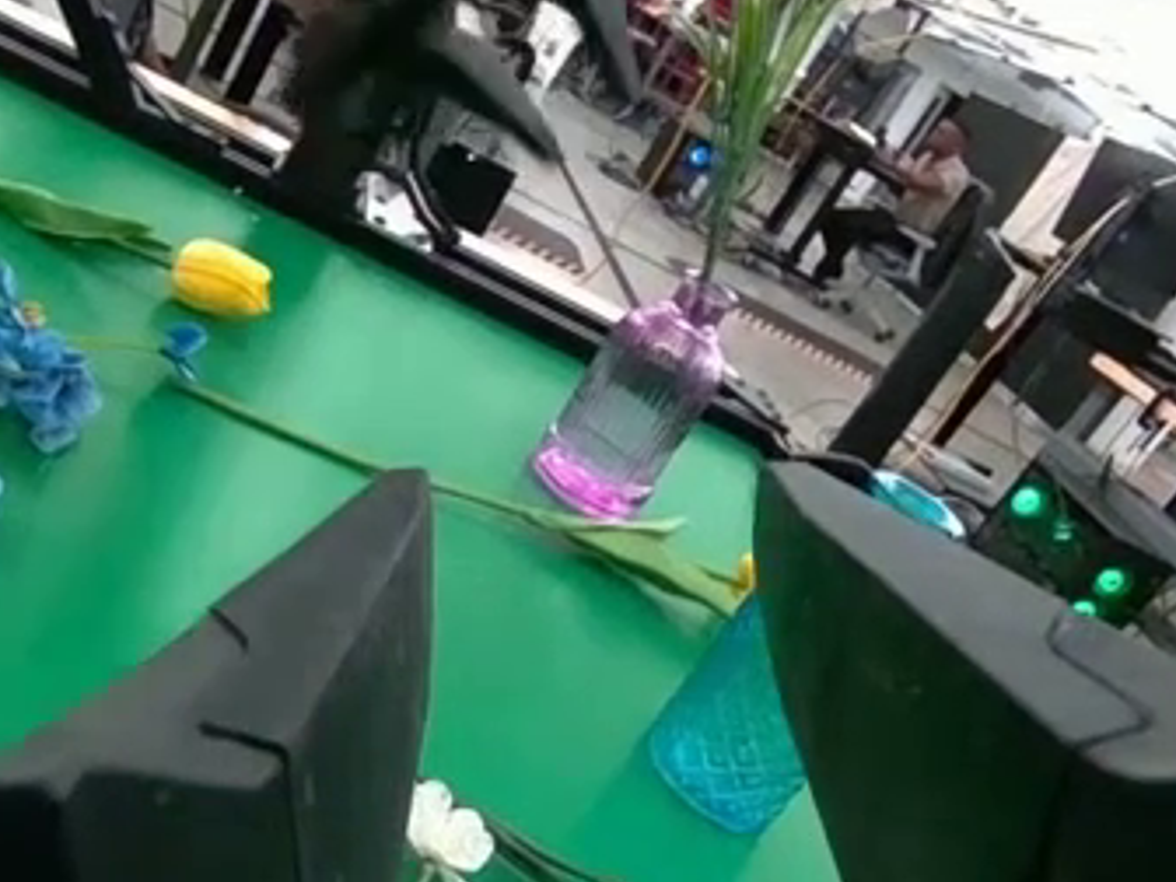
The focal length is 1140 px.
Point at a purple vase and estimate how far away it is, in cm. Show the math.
Pixel: (649, 390)
Edge pixels: (592, 361), (692, 425)
Size in the image = sqrt((692 - 592)^2 + (425 - 361)^2) = 119 px
True size ≈ 6.0 cm
Depth = focal length * true size / size in the image = 1140 * 6.0 / 119 = 57.5 cm
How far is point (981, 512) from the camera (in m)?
3.864
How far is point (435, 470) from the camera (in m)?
0.540
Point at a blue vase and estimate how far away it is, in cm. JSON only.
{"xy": [726, 757], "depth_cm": 39.7}
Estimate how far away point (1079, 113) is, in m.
4.997
